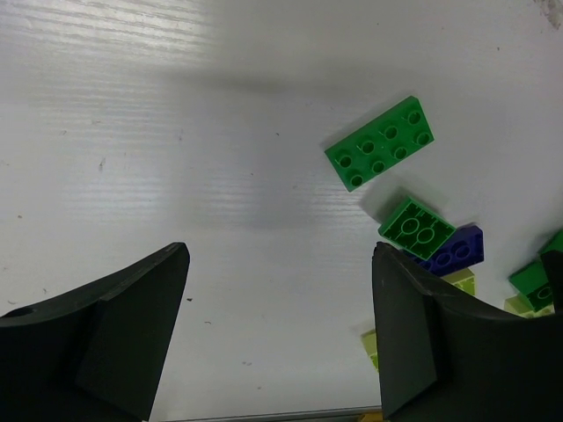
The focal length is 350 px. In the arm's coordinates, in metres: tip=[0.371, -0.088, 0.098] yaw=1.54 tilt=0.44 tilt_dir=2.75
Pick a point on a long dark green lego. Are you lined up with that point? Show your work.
Long dark green lego: pixel (399, 132)
Where the gripper would land: (251, 180)
Offset right in the image ≈ 0.090 m
Offset up in the image ≈ 0.032 m
Image right, in the arm's axes = (cos(yaw), sin(yaw)) = (cos(1.54), sin(1.54)) = (0.031, 1.000)
Image up, in the arm's axes = (-sin(yaw), cos(yaw)) = (-1.000, 0.031)
Move = offset right · image right + offset up · image up = 0.090 · (0.031, 1.000) + 0.032 · (-1.000, 0.031) = (-0.029, 0.091) m
New position = tip + move = (0.371, -0.088) + (-0.029, 0.091) = (0.342, 0.003) m
Length of the move = √((-0.029)² + 0.091²) = 0.096 m
Lined up (within 0.02 m)? 0.096 ≥ 0.02, so no
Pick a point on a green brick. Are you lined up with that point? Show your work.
Green brick: pixel (530, 281)
Where the gripper would land: (251, 180)
Offset right in the image ≈ 0.230 m
Offset up in the image ≈ -0.100 m
Image right, in the arm's axes = (cos(yaw), sin(yaw)) = (cos(1.54), sin(1.54)) = (0.031, 1.000)
Image up, in the arm's axes = (-sin(yaw), cos(yaw)) = (-1.000, 0.031)
Move = offset right · image right + offset up · image up = 0.230 · (0.031, 1.000) + (-0.100) · (-1.000, 0.031) = (0.107, 0.227) m
New position = tip + move = (0.371, -0.088) + (0.107, 0.227) = (0.478, 0.139) m
Length of the move = √(0.107² + 0.227²) = 0.251 m
Lined up (within 0.02 m)? 0.251 ≥ 0.02, so no
